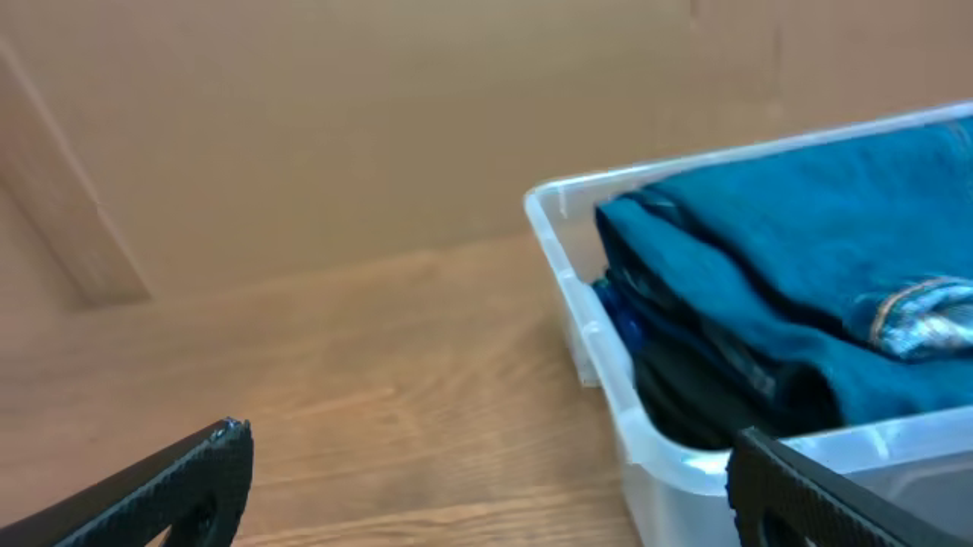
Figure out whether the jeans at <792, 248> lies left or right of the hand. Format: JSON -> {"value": "right"}
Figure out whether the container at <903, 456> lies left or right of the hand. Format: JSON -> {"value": "right"}
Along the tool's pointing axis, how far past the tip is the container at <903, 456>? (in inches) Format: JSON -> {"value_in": 1.8}
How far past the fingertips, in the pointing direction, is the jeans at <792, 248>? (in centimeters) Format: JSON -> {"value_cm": 15.3}
